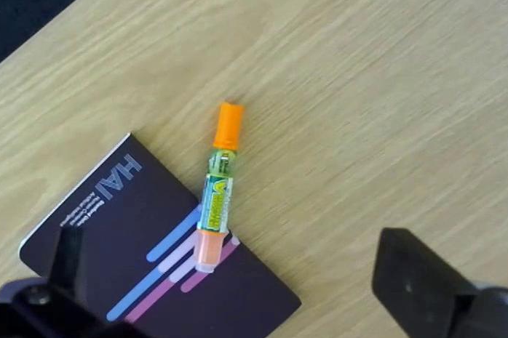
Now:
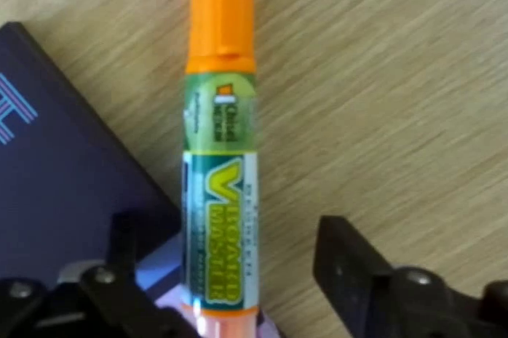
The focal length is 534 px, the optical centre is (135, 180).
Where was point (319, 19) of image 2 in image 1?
[268, 129]
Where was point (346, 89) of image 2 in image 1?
[279, 153]
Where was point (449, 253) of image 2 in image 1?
[322, 213]
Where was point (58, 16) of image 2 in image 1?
[171, 132]
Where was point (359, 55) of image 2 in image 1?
[283, 141]
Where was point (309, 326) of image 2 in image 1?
[270, 246]
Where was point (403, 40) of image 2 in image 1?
[299, 135]
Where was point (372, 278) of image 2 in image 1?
on the gripper
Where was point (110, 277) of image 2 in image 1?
on the gripper
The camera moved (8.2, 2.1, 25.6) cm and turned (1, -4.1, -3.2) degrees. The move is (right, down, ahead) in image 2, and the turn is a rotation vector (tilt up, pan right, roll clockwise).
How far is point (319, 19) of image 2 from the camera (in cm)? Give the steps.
Match in image 1: (268, 129)
Lens distortion: small
Without the rotation = (268, 129) rotated by (-1, 4.1, 3.2) degrees = (312, 146)
Shift in y = 146 - 19 = 127 px
Pixels from centre = 146 - 180 = -34 px
Depth = (focal length × move down - pixels from centre × move ahead) / shift = (534 × 2.1 - (-34) × 25.6) / 127 = (1121.4 - (-870.4)) / 127 = 1991.8 / 127 = 15.7 cm
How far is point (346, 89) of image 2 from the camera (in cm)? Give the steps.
Match in image 1: (279, 153)
Lens distortion: small
Without the rotation = (279, 153) rotated by (-1, 4.1, 3.2) degrees = (322, 171)
Shift in y = 171 - 89 = 82 px
Pixels from centre = 171 - 180 = -9 px
Depth = (focal length × move down - pixels from centre × move ahead) / shift = (534 × 2.1 - (-9) × 25.6) / 82 = (1121.4 - (-230.4)) / 82 = 1351.8 / 82 = 16.5 cm
